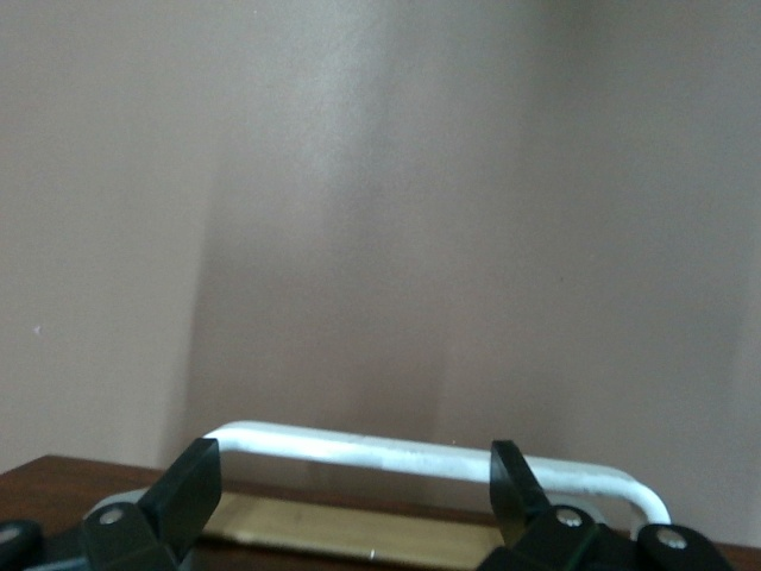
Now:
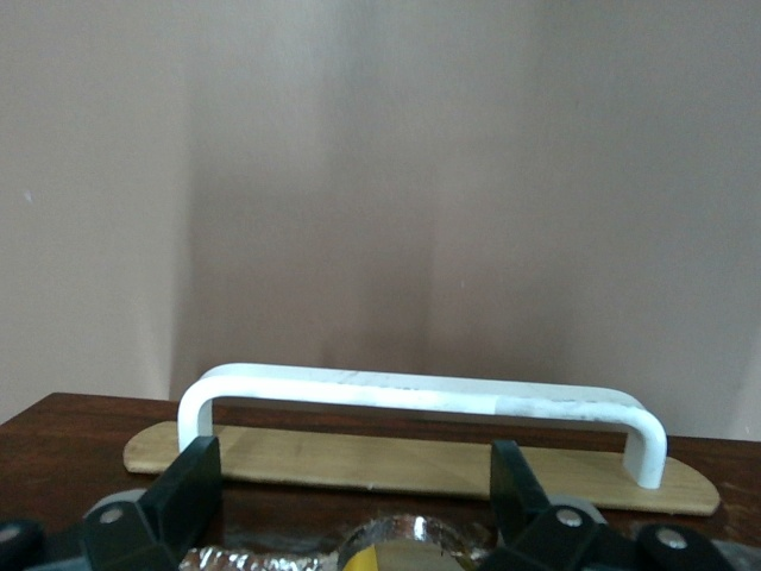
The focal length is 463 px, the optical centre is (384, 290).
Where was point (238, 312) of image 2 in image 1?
[226, 461]
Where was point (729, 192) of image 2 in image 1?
[706, 371]
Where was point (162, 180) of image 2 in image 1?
[170, 327]
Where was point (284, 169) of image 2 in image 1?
[288, 325]
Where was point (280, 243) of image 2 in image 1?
[276, 394]
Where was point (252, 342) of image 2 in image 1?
hidden
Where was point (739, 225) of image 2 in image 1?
[718, 403]
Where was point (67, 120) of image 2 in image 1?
[91, 268]
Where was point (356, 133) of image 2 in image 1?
[358, 298]
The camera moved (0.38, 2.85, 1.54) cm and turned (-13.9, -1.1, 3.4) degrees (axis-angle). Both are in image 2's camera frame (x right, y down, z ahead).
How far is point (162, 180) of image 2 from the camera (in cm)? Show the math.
Match in image 1: (170, 327)
Lens distortion: small
Without the rotation = (170, 327) rotated by (13.9, 1.1, -3.4) degrees = (179, 227)
Disparity in y = 227 - 180 = 47 px
Pixels from centre = 227 - 290 = -63 px
Depth = (focal length * move down - pixels from centre * move ahead) / disparity = (463 * 2.85 - (-63) * 1.54) / 47 = (1319.55 - (-97.02)) / 47 = 1416.57 / 47 = 30.1 cm
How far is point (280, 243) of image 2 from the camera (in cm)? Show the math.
Match in image 1: (276, 394)
Lens distortion: small
Without the rotation = (276, 394) rotated by (13.9, 1.1, -3.4) degrees = (291, 286)
Disparity in y = 286 - 243 = 43 px
Pixels from centre = 286 - 290 = -4 px
Depth = (focal length * move down - pixels from centre * move ahead) / disparity = (463 * 2.85 - (-4) * 1.54) / 43 = (1319.55 - (-6.16)) / 43 = 1325.71 / 43 = 30.8 cm
